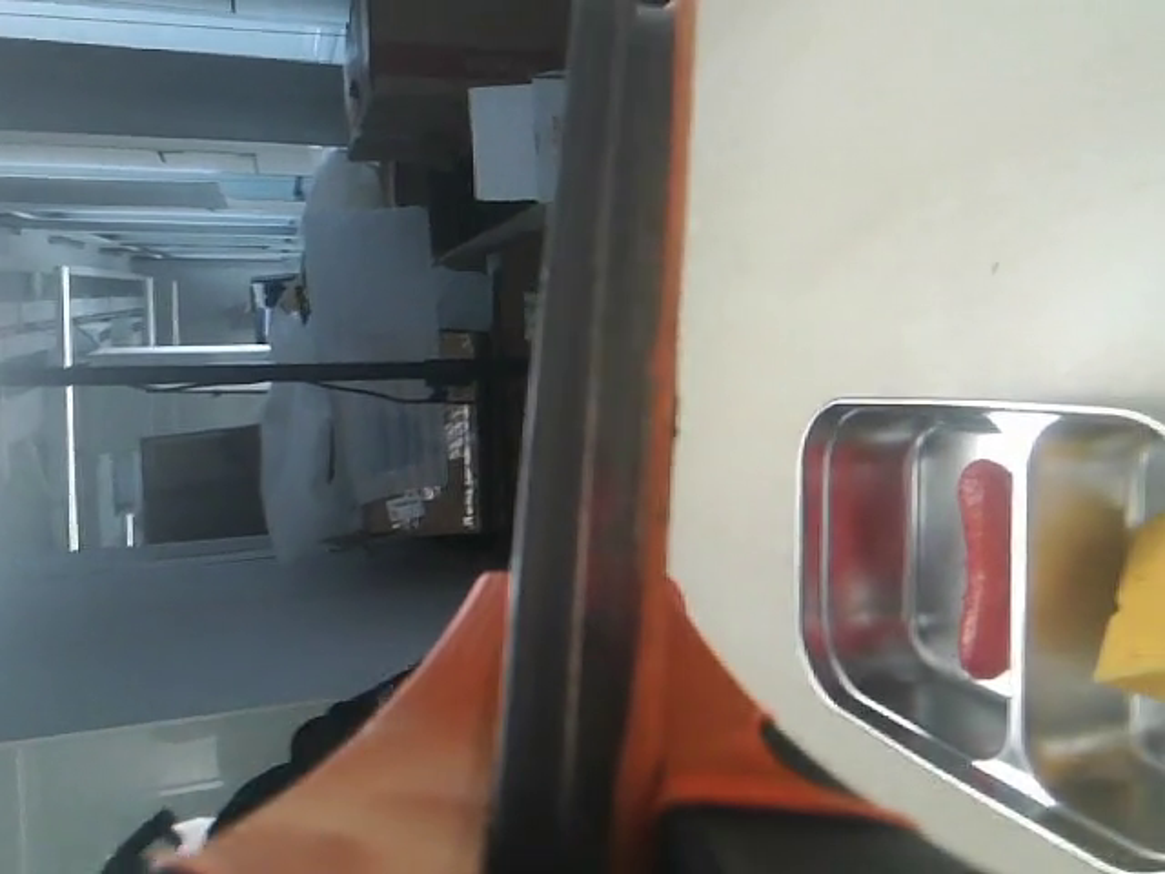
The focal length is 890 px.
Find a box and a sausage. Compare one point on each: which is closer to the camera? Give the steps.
Box: pixel (516, 119), depth ~ 149.4 cm
Sausage: pixel (985, 483), depth ~ 38.9 cm
Depths: 38.9 < 149.4
Closer: sausage
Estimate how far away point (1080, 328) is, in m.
0.38
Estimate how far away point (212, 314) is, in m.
4.21
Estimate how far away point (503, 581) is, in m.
0.11
